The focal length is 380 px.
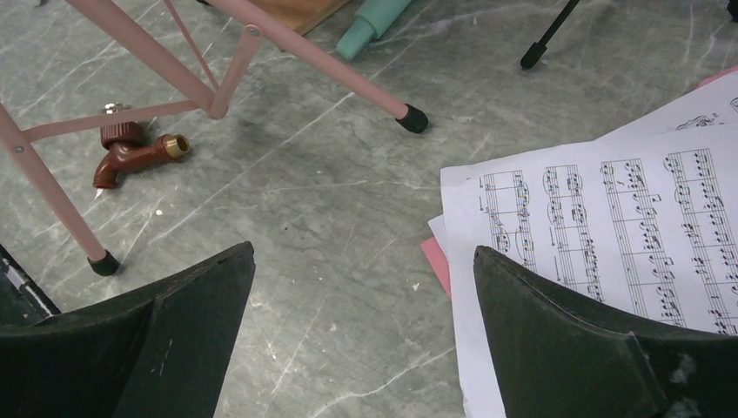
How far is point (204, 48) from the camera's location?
0.428m

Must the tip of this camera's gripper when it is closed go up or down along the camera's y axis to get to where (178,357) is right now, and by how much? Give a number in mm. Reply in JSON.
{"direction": "down", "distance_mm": 19}

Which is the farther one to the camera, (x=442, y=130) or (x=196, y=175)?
(x=196, y=175)

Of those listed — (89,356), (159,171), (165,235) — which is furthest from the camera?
(159,171)

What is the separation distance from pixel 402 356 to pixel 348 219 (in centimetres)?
11.8

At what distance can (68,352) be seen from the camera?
2.39 inches

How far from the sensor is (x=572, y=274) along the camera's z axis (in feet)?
0.885

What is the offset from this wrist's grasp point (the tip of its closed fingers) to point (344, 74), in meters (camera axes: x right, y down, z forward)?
(-0.017, -0.112, 0.117)

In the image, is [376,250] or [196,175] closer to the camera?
[376,250]

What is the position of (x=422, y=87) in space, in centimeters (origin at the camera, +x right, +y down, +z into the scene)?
(4.3, -10.9, 34.5)

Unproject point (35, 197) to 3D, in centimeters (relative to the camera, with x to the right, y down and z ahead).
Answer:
(-38.8, -1.1, 42.5)

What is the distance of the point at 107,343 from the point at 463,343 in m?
0.243

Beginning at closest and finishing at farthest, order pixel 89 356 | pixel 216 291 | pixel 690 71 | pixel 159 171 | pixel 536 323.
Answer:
pixel 89 356, pixel 536 323, pixel 216 291, pixel 690 71, pixel 159 171

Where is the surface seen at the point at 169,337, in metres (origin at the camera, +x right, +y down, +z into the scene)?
(-0.050, 0.031, 0.090)

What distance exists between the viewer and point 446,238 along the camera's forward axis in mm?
291

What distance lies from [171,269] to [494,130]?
319 millimetres

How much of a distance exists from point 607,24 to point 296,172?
0.301 metres

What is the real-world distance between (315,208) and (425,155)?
0.350ft

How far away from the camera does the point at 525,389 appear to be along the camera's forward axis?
0.320ft

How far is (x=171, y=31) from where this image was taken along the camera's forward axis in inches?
17.69

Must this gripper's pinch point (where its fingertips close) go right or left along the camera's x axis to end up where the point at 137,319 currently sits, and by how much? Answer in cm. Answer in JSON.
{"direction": "left", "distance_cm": 4.4}

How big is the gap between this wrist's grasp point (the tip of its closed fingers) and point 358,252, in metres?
0.166

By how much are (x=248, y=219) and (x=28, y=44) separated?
0.457 meters

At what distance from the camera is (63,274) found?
383mm

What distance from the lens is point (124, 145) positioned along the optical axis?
1.251ft

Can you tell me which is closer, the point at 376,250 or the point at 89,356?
the point at 89,356

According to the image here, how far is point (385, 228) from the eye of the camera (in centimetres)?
31.4
